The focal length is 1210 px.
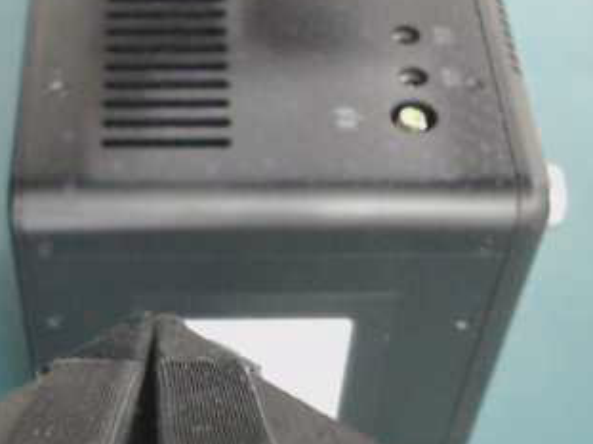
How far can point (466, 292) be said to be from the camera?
29.5 cm

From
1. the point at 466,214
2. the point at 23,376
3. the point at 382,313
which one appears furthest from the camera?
the point at 23,376

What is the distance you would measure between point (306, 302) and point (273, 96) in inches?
1.95

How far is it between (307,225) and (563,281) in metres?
0.272

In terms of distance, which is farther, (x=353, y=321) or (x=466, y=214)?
(x=353, y=321)

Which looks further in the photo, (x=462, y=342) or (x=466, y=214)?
(x=462, y=342)

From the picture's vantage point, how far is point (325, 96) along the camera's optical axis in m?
0.290

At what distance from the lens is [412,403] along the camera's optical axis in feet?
1.090

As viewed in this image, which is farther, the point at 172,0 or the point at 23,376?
the point at 23,376

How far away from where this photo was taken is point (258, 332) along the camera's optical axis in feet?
0.989

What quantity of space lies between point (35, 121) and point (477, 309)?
116mm

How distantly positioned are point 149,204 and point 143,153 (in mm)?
13

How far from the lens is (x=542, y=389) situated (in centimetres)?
48.2

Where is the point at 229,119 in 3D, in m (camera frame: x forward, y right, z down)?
(0.282, -0.015, -0.024)

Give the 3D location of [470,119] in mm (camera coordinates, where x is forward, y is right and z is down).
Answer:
(288, 40, -24)

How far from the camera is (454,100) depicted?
11.48 inches

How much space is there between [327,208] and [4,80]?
1.128 ft

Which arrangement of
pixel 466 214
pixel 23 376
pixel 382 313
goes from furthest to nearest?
pixel 23 376 → pixel 382 313 → pixel 466 214

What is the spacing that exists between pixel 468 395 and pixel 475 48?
93 millimetres

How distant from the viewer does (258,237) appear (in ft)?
0.899

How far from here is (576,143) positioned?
1.903 feet

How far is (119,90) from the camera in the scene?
0.935ft

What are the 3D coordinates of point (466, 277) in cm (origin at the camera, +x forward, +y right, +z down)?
(29.0, 4.0, 1.3)
